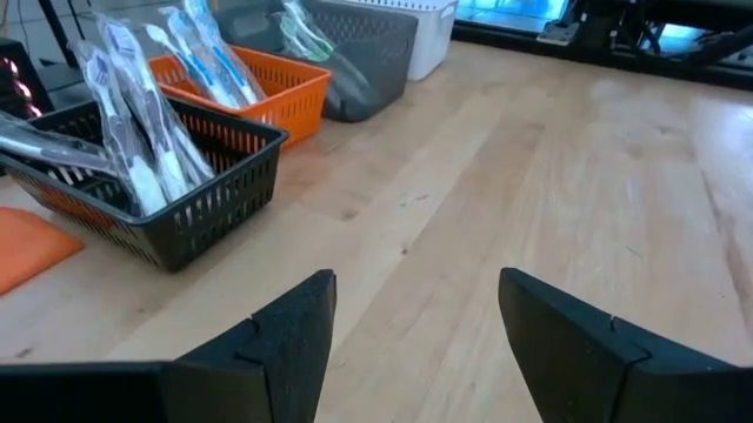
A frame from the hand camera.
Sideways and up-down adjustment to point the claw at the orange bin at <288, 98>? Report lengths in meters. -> Left 0.086 m, then up 0.039 m.
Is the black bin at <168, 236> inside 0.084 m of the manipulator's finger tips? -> No.
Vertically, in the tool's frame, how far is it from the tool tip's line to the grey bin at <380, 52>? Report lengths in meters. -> Up 0.079 m.
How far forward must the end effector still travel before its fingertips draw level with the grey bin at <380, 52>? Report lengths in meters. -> 0.312 m.
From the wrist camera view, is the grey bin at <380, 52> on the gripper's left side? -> Yes.
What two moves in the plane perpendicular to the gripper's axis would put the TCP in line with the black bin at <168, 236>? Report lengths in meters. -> Left 0.124 m, then down 0.026 m.
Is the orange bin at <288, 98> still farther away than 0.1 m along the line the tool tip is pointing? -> Yes.
